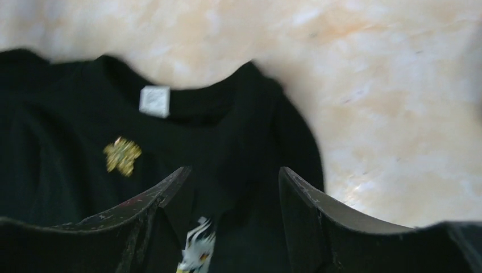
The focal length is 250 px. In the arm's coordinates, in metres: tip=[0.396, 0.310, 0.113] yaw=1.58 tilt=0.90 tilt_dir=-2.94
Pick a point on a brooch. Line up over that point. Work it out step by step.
Brooch: at (121, 154)
Where the gripper would land: (251, 163)
Error right in the image ≈ -0.150 m
Error up in the image ≈ 0.002 m
Image right, in the arm's axes = (cos(yaw), sin(yaw)) = (cos(1.58), sin(1.58)) = (-0.009, 1.000)
Image up, in the arm's axes = (-sin(yaw), cos(yaw)) = (-1.000, -0.009)
Move = error right * image right + error up * image up = -0.150 * (-0.009, 1.000) + 0.002 * (-1.000, -0.009) = (-0.001, -0.150) m
Goal = tip + move = (0.396, 0.310) + (-0.001, -0.150) = (0.395, 0.160) m
Distance to move = sqrt((-0.001)^2 + (-0.150)^2) = 0.150 m
Lined up before the move (within 0.02 m)? 0.150 >= 0.02, so no
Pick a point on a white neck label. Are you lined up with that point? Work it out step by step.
White neck label: at (154, 100)
Where the gripper would land: (251, 163)
Error right in the image ≈ -0.099 m
Error up in the image ≈ 0.057 m
Image right, in the arm's axes = (cos(yaw), sin(yaw)) = (cos(1.58), sin(1.58)) = (-0.009, 1.000)
Image up, in the arm's axes = (-sin(yaw), cos(yaw)) = (-1.000, -0.009)
Move = error right * image right + error up * image up = -0.099 * (-0.009, 1.000) + 0.057 * (-1.000, -0.009) = (-0.056, -0.100) m
Goal = tip + move = (0.396, 0.310) + (-0.056, -0.100) = (0.340, 0.210) m
Distance to move = sqrt((-0.056)^2 + (-0.100)^2) = 0.115 m
Lined up (within 0.02 m)? 0.115 >= 0.02, so no
